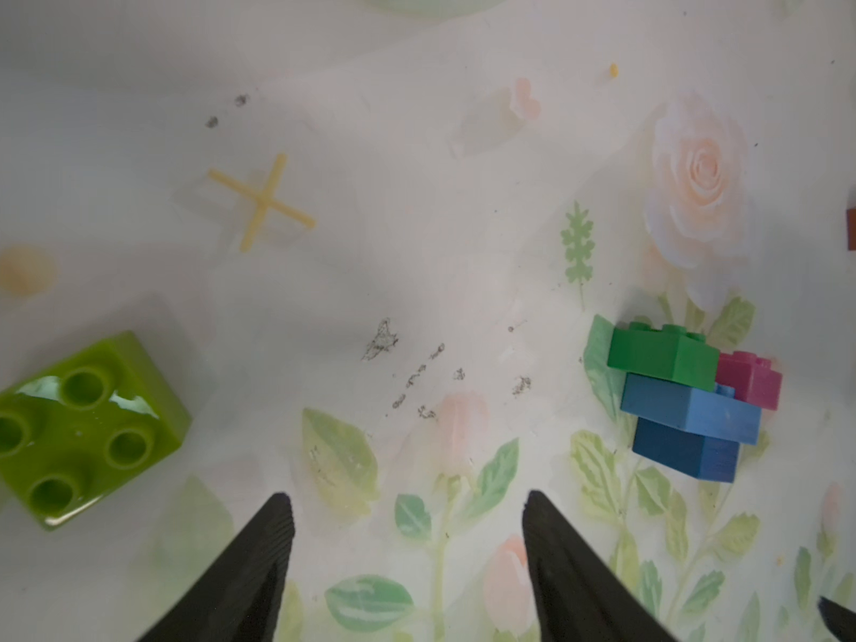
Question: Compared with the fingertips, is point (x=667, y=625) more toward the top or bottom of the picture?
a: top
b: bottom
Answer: b

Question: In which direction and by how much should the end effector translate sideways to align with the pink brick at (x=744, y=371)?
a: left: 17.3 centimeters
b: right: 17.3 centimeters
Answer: b

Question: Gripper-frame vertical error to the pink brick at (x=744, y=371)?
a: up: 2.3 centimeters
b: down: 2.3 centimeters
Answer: b

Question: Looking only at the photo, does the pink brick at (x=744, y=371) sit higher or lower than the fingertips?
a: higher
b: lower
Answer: a

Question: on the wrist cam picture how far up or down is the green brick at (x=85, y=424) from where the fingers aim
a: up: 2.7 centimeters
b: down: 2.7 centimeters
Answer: a

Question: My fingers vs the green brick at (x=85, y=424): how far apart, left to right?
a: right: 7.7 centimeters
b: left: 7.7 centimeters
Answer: b

